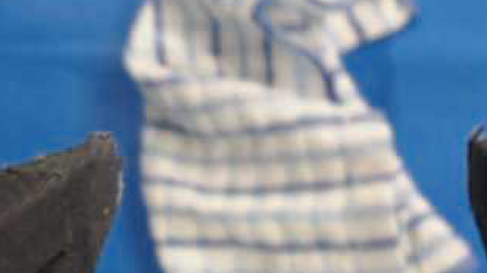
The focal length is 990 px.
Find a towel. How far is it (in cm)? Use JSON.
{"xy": [273, 163], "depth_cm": 42.3}
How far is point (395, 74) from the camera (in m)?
0.46
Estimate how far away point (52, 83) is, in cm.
46.6
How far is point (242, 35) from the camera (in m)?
0.46
